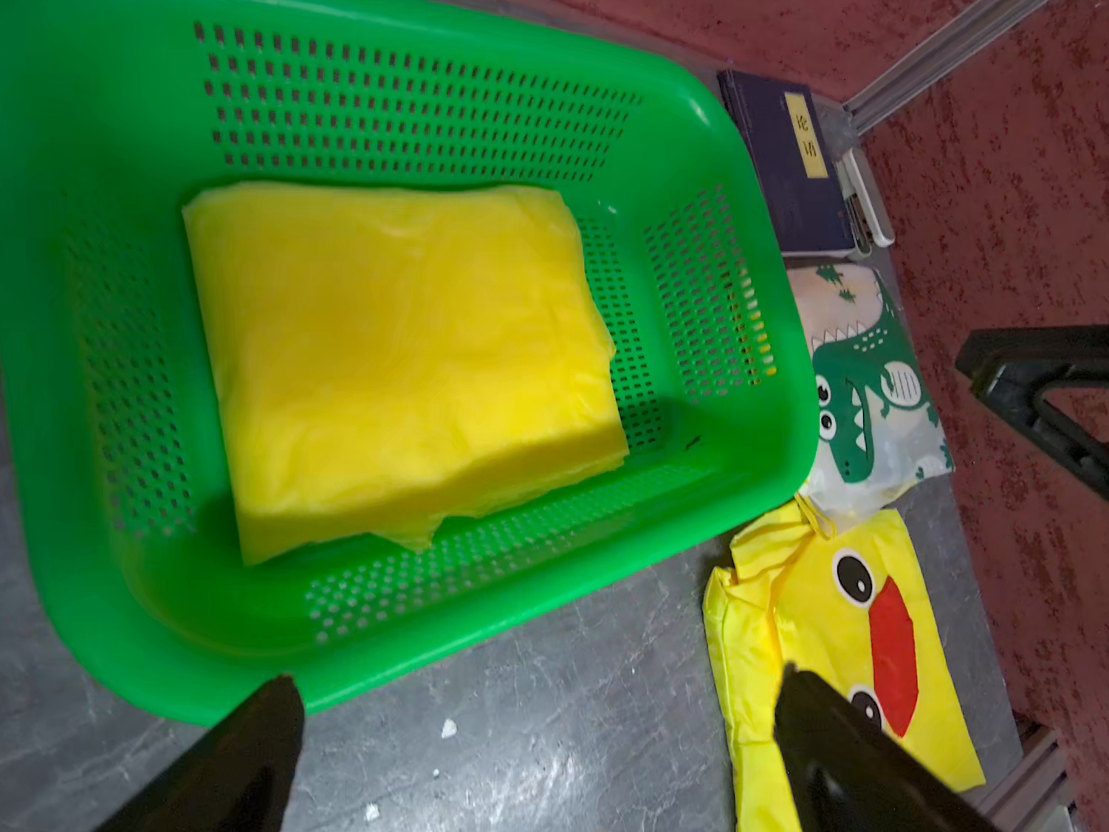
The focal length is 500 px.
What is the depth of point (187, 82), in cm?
21.7
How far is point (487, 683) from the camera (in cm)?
28.7
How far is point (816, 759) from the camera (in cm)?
8.3
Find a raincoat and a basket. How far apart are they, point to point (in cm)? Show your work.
Raincoat: pixel (396, 352), depth: about 26.9 cm
Basket: pixel (67, 131), depth: about 17.4 cm
Offset across the image: about 10.8 cm
Depth offset = 26.9 - 17.4 = 9.5 cm
Distance = sqrt(offset across the image^2 + depth offset^2) = sqrt(10.8^2 + 9.5^2) = 14.4 cm
